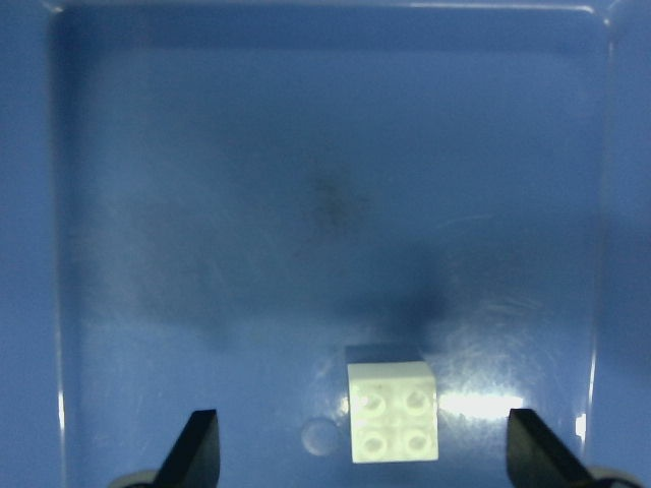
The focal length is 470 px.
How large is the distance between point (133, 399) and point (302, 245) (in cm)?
9.7

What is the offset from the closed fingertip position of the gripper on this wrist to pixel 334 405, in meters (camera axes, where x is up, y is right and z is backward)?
(-0.010, -0.010, -0.038)

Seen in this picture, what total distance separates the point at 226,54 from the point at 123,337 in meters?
0.12

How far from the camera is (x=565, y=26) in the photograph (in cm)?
18.3

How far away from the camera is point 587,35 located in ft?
0.60

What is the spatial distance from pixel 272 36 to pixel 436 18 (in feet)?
0.21

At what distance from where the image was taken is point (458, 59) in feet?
0.61

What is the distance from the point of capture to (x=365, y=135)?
0.19m

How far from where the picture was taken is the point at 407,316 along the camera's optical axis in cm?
19.5

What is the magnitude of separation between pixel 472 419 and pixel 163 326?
0.14 m

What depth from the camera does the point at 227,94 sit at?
0.19 m

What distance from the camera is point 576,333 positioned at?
7.67 inches

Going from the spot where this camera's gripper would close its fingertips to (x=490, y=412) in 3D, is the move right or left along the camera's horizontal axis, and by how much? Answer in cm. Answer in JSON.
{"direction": "right", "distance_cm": 5.6}

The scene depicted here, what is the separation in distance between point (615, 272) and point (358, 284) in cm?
10.3

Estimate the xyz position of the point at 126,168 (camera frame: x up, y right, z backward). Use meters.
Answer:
(0.031, -0.083, -0.192)

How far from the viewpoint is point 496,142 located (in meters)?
0.19

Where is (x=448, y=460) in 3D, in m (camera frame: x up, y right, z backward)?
(-0.093, 0.050, -0.201)

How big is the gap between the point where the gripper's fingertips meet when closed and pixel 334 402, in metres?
0.04

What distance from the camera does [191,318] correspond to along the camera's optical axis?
7.72 inches

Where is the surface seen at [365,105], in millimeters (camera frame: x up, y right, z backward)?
(55, 14, -188)

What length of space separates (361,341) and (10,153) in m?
0.15

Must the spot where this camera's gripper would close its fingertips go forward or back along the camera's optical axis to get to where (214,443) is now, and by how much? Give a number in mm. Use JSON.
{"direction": "back", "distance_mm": 21}

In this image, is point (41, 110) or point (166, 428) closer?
point (41, 110)
